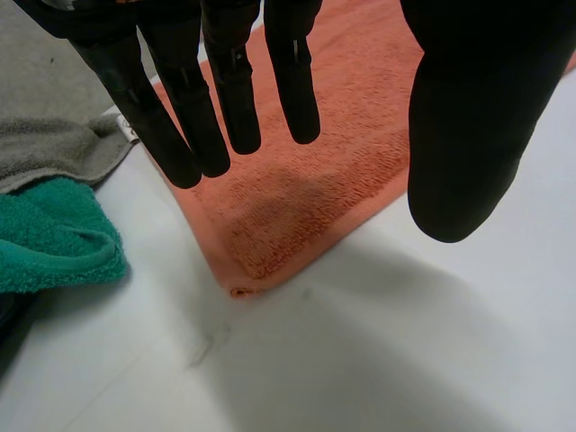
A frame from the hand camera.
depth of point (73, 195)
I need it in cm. ~26.9cm.
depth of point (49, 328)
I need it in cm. ~20.5cm.
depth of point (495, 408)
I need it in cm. ~10.9cm.
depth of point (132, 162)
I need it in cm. ~34.9cm.
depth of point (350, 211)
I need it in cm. ~17.7cm.
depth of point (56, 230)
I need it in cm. ~21.6cm.
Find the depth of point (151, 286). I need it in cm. ~20.3cm.
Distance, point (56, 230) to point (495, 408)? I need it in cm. ~23.9cm.
